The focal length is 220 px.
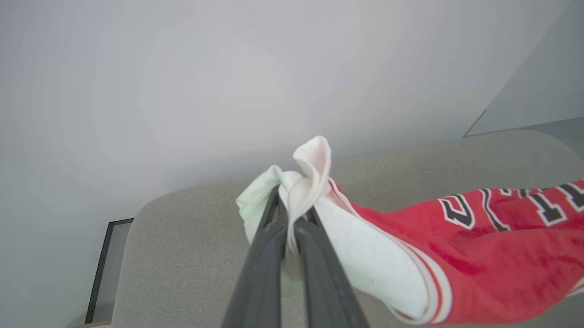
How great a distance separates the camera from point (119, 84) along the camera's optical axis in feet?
1.328

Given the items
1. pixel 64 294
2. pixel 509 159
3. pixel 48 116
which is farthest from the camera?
pixel 64 294

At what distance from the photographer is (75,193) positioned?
0.626m

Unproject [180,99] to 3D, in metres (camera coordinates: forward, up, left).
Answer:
(0.454, 0.155, 0.228)

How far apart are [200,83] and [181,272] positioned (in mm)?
370

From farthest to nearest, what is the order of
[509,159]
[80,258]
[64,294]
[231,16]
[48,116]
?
1. [80,258]
2. [64,294]
3. [509,159]
4. [48,116]
5. [231,16]

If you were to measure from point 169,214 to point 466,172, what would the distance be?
2.265 feet

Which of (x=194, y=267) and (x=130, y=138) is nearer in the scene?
(x=194, y=267)

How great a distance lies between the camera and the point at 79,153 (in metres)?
0.513

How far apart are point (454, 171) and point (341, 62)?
14.21 inches

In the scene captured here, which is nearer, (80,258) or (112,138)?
(112,138)

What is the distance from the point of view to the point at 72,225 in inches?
29.15

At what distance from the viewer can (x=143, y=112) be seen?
1.514ft

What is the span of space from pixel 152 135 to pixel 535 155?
950 millimetres

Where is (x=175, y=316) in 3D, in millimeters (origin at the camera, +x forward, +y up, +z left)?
(382, -249, 203)

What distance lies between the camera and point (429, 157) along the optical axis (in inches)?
21.52

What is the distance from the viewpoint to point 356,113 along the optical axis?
0.587 meters

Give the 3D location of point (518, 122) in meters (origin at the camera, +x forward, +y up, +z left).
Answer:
(0.916, 0.224, -0.979)

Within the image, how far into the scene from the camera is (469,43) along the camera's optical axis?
1.580 ft

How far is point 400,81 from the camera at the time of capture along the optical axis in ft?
1.744

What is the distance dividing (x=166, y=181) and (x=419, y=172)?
2.245ft

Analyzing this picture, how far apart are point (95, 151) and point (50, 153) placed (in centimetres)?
10.1

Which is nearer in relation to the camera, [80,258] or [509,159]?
[509,159]
